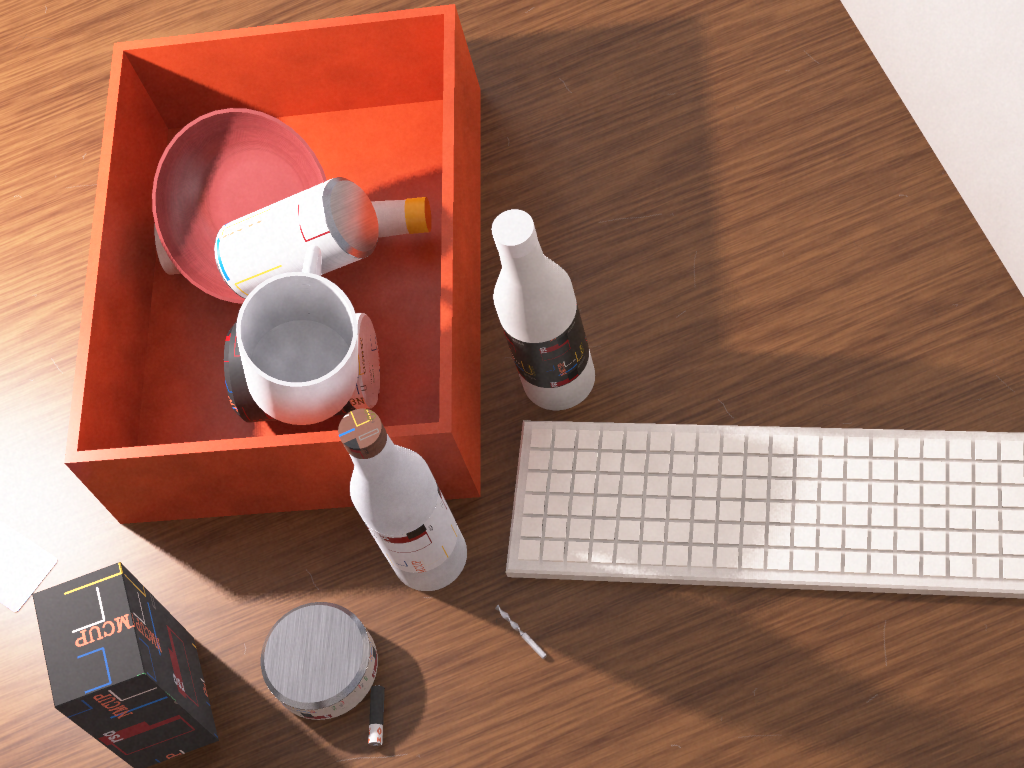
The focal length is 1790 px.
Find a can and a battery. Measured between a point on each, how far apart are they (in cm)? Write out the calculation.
Can: at (294, 231), depth ≈ 137.8 cm
Battery: at (376, 716), depth ≈ 134.1 cm
Gap in the image plane ≈ 37.3 cm
Depth gap = 137.8 - 134.1 = 3.7 cm
Distance = √(gap in the image plane² + depth gap²) = √(37.3² + 3.7²) = 37.5 cm
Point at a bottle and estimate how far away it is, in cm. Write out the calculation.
Location: (402, 505)
Edge pixels: (362, 517), (434, 480)
Apparent size = √((434 - 362)² + (517 - 480)²) = 81 px
Actual size ≈ 5.8 cm
Distance from the camera = focal length × actual size / apparent size = 1790 × 5.8 / 81 = 128.2 cm
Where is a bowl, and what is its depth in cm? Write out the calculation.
Location: (224, 185)
Edge pixels: (176, 266), (276, 119)
Apparent size = √((276 - 176)² + (266 - 119)²) = 178 px
Actual size ≈ 15.2 cm
Distance from the camera = focal length × actual size / apparent size = 1790 × 15.2 / 178 = 152.9 cm
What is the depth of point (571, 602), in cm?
136.8
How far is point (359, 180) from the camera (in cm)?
157.9
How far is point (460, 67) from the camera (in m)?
1.50
